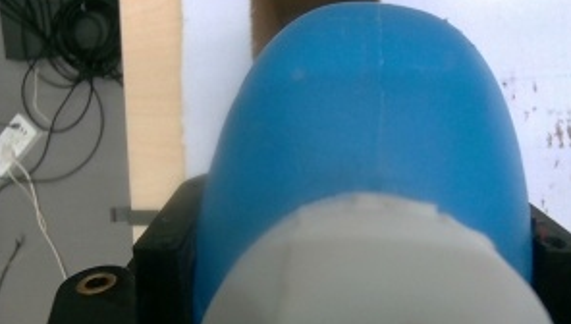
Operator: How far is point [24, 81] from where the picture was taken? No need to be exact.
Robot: roughly 128 centimetres
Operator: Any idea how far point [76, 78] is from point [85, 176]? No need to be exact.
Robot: roughly 29 centimetres
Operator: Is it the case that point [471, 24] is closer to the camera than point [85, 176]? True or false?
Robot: true
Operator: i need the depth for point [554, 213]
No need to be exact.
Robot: roughly 45 centimetres
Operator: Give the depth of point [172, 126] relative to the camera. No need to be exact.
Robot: roughly 54 centimetres
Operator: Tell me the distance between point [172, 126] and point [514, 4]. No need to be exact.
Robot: roughly 42 centimetres
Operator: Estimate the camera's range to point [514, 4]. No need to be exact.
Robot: roughly 45 centimetres
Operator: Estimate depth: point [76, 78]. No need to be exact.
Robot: roughly 125 centimetres
